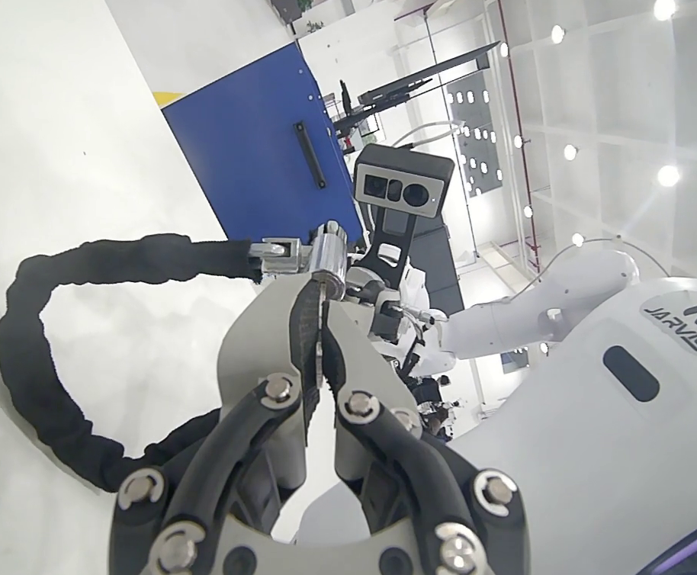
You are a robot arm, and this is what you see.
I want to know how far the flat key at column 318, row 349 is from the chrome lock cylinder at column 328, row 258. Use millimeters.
48 mm
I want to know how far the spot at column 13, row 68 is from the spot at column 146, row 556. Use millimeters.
406 mm
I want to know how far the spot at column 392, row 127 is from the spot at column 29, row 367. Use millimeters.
6809 mm
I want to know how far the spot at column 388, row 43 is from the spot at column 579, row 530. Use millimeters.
7567 mm
